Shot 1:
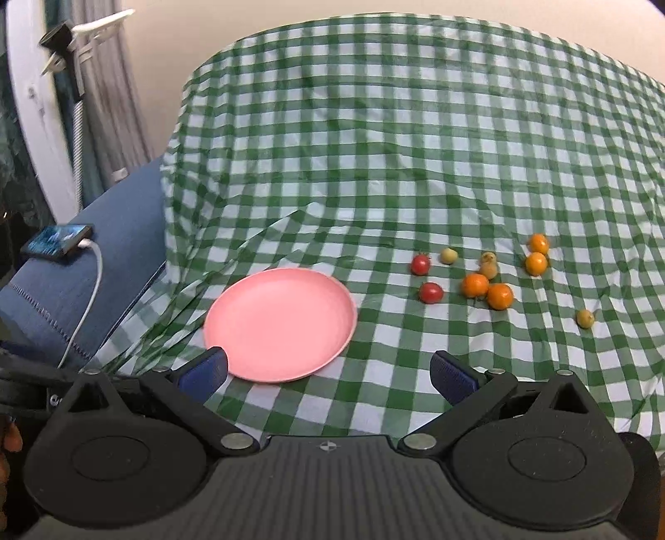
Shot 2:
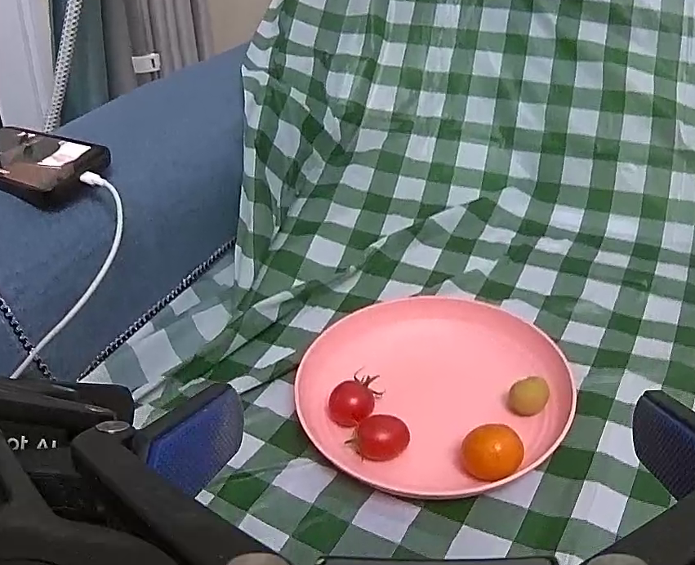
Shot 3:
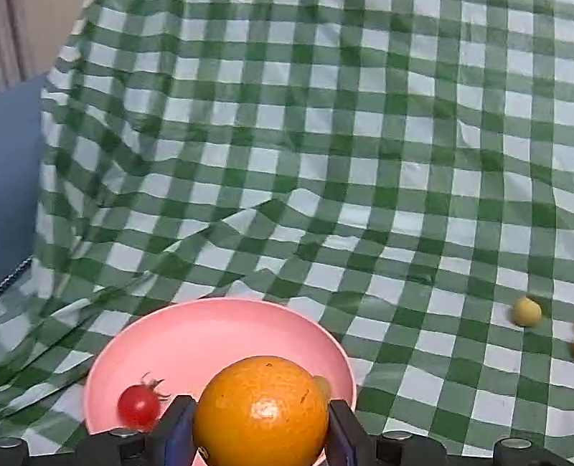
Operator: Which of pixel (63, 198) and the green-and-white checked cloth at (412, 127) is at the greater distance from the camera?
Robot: green-and-white checked cloth at (412, 127)
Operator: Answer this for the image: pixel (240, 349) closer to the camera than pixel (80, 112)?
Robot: yep
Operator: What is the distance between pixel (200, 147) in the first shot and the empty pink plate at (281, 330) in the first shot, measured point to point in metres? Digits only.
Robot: 0.476
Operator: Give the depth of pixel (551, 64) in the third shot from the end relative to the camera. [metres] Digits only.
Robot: 0.471
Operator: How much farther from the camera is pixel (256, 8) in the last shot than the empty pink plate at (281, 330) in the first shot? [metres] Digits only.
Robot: 0.275
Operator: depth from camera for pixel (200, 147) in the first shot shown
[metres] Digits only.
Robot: 0.613
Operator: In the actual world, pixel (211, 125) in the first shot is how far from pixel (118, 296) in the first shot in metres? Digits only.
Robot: 0.454
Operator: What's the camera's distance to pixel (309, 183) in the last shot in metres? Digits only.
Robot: 0.651
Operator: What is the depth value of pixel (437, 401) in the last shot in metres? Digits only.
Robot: 0.391
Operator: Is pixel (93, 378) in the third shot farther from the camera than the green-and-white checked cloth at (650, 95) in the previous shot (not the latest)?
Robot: nope
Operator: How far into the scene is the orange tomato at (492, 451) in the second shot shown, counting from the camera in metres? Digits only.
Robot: 0.365
